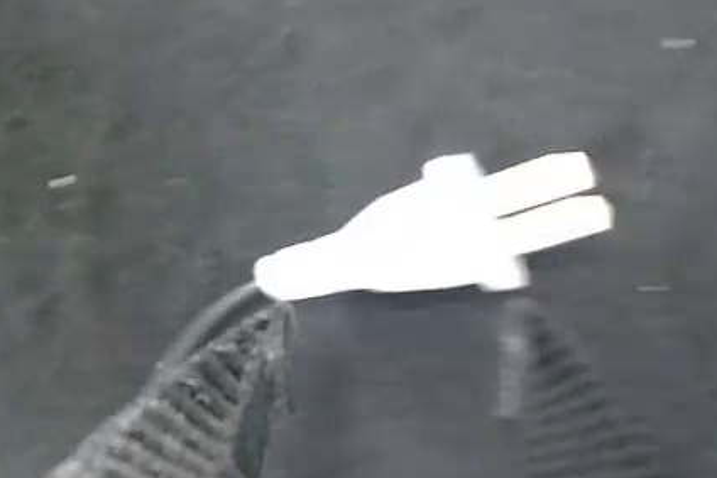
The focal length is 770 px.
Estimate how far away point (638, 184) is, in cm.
12.5
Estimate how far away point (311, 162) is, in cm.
13.0
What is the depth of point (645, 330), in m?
0.13
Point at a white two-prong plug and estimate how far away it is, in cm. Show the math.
Position in the image: (430, 230)
Edges: (429, 160), (435, 288)
Apparent size = sqrt((435 - 429)^2 + (288 - 160)^2) = 128 px
Actual size ≈ 2.2 cm
Depth = focal length * actual size / apparent size = 770 * 2.2 / 128 = 13.2 cm
